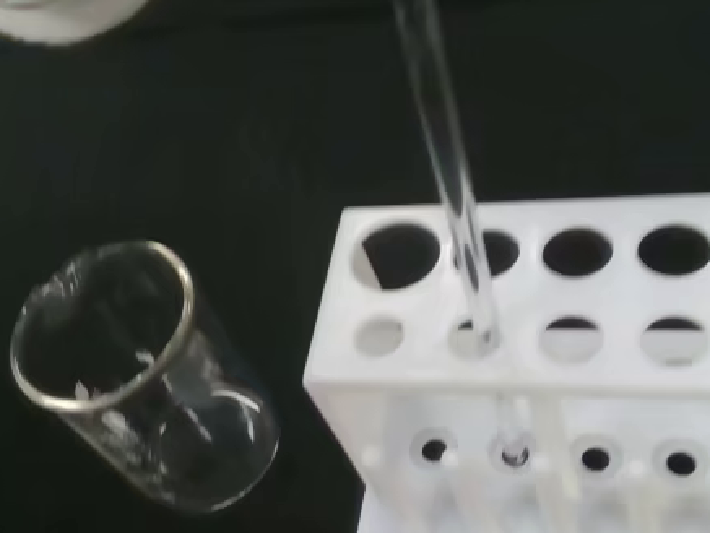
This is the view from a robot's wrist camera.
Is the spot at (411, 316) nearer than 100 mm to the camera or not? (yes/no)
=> No
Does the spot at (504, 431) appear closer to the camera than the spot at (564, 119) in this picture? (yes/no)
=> Yes
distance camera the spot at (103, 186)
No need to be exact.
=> From the viewpoint of this photo, the spot at (103, 186) is 525 mm away.
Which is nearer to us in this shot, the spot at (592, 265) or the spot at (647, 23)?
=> For the spot at (592, 265) versus the spot at (647, 23), closer to the camera is the spot at (592, 265).
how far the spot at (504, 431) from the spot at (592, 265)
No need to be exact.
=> distance from the spot at (504, 431) to the spot at (592, 265) is roughly 95 mm
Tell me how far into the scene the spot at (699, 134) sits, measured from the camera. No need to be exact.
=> The range from the camera to the spot at (699, 134) is 439 mm.
